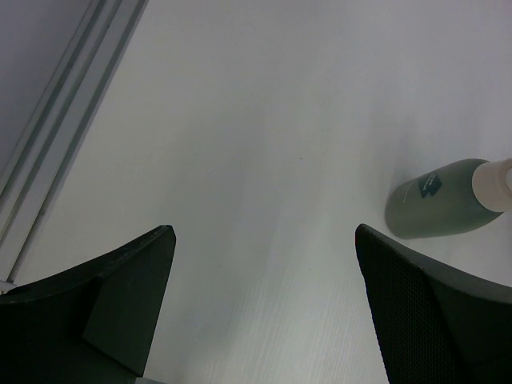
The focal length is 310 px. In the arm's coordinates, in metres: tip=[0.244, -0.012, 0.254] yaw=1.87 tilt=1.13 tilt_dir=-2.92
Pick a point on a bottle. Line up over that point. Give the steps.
Bottle: at (439, 200)
Going straight down, the gripper lands at: (232, 257)
Offset right in the image ≈ 0.204 m
Offset up in the image ≈ 0.052 m
Image right, in the arm's axes = (cos(yaw), sin(yaw)) = (cos(1.87), sin(1.87)) = (-0.295, 0.956)
Image up, in the arm's axes = (-sin(yaw), cos(yaw)) = (-0.956, -0.295)
Move = offset right × image right + offset up × image up = 0.204 × (-0.295, 0.956) + 0.052 × (-0.956, -0.295) = (-0.110, 0.180) m
Target = tip + move = (0.244, -0.012) + (-0.110, 0.180) = (0.134, 0.168) m
Distance to move = √((-0.110)² + 0.180²) = 0.211 m
Already lined up (within 0.02 m)? 0.211 ≥ 0.02, so no
